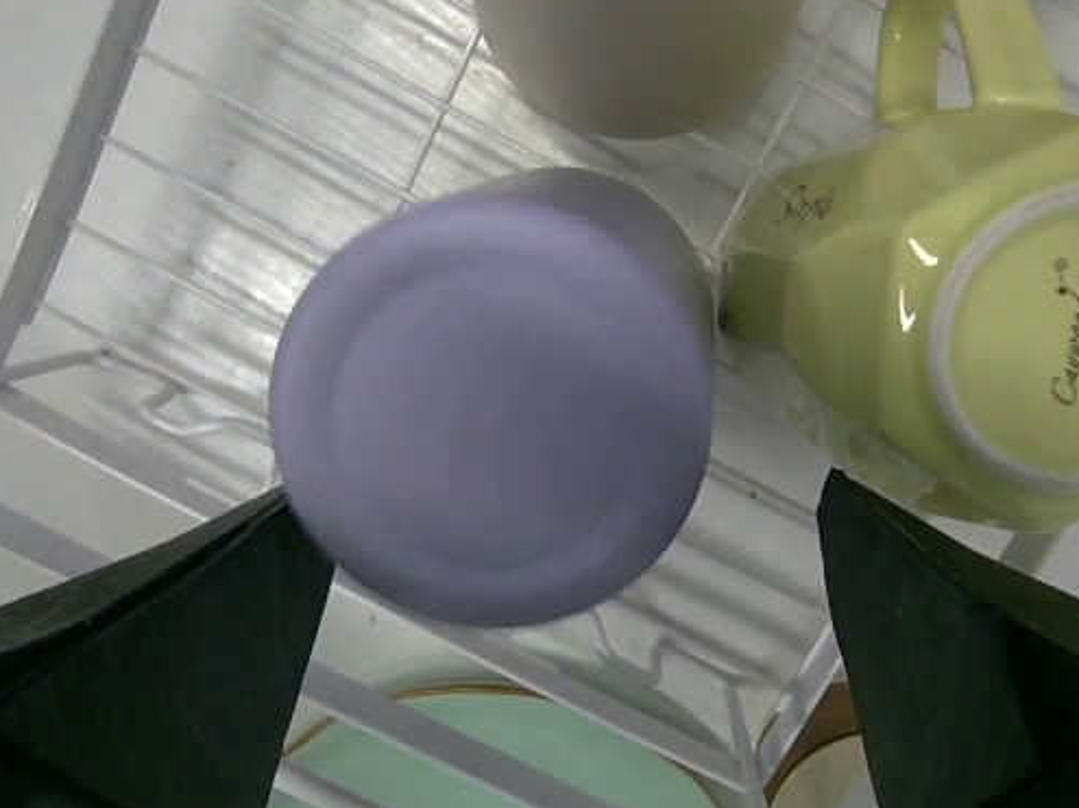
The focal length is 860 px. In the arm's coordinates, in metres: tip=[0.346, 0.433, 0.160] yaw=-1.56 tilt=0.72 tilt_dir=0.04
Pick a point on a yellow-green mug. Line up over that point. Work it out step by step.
Yellow-green mug: at (1012, 301)
Spot straight below the gripper: (574, 496)
Gap right in the picture ≈ 0.066 m
Gap up in the picture ≈ 0.035 m
Picture right, in the arm's axes = (cos(yaw), sin(yaw)) = (cos(-1.56), sin(-1.56)) = (0.011, -1.000)
Picture up, in the arm's axes = (-sin(yaw), cos(yaw)) = (1.000, 0.011)
Move = gap right × picture right + gap up × picture up = 0.066 × (0.011, -1.000) + 0.035 × (1.000, 0.011) = (0.036, -0.066) m
Goal = tip + move = (0.346, 0.433) + (0.036, -0.066) = (0.382, 0.367) m
Distance to move = √(0.036² + (-0.066)²) = 0.075 m
Lined up already (within 0.02 m)? 0.075 ≥ 0.02, so no
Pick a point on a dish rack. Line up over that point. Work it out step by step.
Dish rack: at (251, 68)
Spot straight below the gripper: (574, 496)
Gap right in the picture ≈ -0.113 m
Gap up in the picture ≈ 0.102 m
Picture right, in the arm's axes = (cos(yaw), sin(yaw)) = (cos(-1.56), sin(-1.56)) = (0.011, -1.000)
Picture up, in the arm's axes = (-sin(yaw), cos(yaw)) = (1.000, 0.011)
Move = gap right × picture right + gap up × picture up = -0.113 × (0.011, -1.000) + 0.102 × (1.000, 0.011) = (0.101, 0.114) m
Goal = tip + move = (0.346, 0.433) + (0.101, 0.114) = (0.447, 0.547) m
Distance to move = √(0.101² + 0.114²) = 0.152 m
Lined up already (within 0.02 m)? 0.152 ≥ 0.02, so no
